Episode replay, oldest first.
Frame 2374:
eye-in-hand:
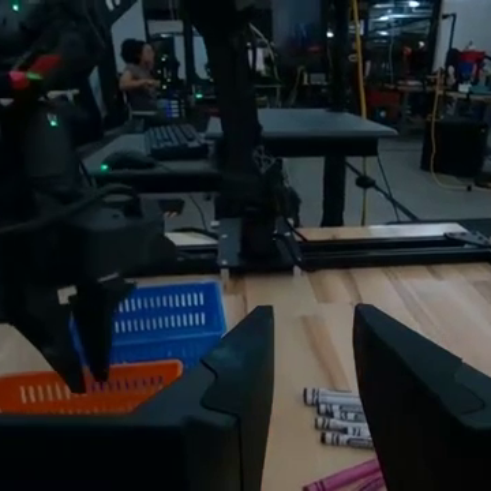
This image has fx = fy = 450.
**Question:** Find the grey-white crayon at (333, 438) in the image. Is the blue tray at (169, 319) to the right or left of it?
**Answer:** left

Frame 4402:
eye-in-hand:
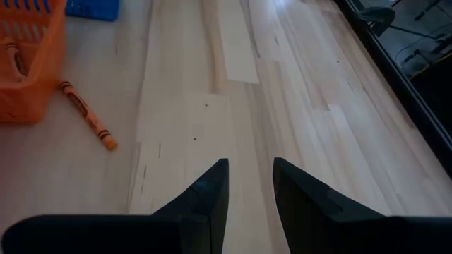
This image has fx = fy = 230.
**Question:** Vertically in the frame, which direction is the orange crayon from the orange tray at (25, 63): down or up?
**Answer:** down

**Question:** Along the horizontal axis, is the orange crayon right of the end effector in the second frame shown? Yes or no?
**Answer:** No.

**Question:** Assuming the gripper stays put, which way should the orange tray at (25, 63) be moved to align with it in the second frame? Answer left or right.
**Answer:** right

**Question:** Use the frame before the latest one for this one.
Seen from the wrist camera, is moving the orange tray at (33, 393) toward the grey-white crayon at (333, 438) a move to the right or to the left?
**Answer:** right

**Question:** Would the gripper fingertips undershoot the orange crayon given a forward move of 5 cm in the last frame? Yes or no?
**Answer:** Yes.

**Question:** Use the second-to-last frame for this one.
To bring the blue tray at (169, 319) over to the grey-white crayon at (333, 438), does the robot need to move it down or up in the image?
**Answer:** down

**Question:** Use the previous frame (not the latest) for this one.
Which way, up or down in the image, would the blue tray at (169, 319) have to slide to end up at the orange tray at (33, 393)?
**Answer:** down

